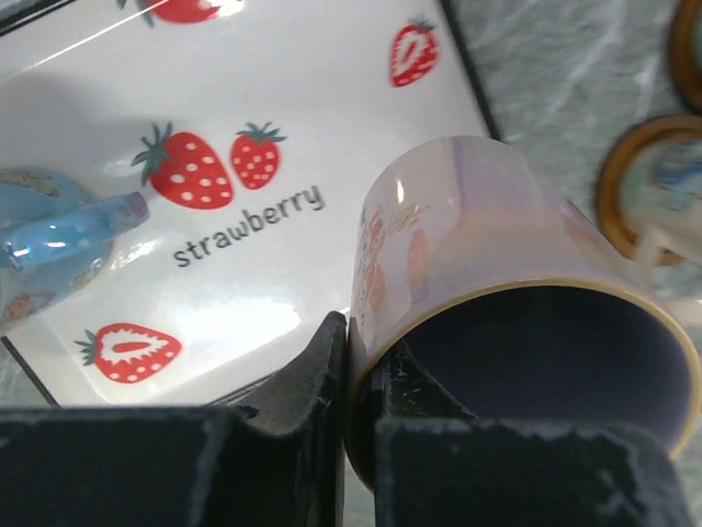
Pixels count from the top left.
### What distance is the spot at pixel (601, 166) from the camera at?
~32.7 centimetres.

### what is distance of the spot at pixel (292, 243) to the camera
~33.1 centimetres.

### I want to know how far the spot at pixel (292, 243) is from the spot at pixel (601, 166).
~22.7 centimetres.

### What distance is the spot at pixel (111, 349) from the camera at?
~34.6 centimetres.

